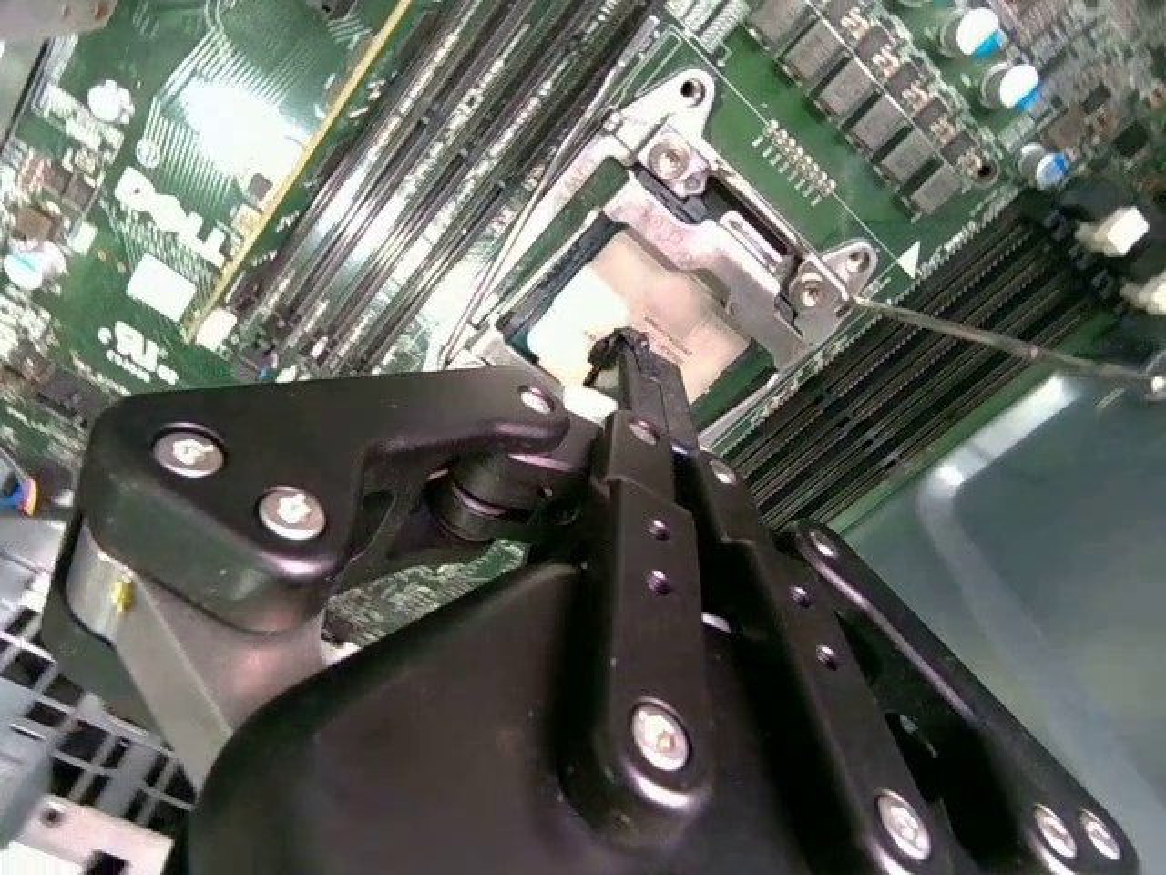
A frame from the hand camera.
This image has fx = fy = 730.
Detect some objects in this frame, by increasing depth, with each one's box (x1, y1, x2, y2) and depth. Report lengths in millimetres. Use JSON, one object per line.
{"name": "white plastic connector", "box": [563, 385, 618, 425], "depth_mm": 141}
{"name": "white plastic connector", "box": [1077, 206, 1150, 257], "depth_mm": 152}
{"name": "black memory slot", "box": [281, 0, 532, 319], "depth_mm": 155}
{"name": "black memory slot", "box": [350, 4, 649, 368], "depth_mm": 156}
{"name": "white plastic connector", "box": [1120, 272, 1166, 315], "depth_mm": 160}
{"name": "white plastic connector", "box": [195, 308, 239, 352], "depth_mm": 161}
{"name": "green motherboard", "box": [0, 0, 1166, 472], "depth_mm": 165}
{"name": "metal lever rod", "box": [439, 16, 660, 366], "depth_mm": 172}
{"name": "black memory slot", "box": [729, 208, 1102, 527], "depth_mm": 195}
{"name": "metal grille", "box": [0, 598, 195, 837], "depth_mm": 220}

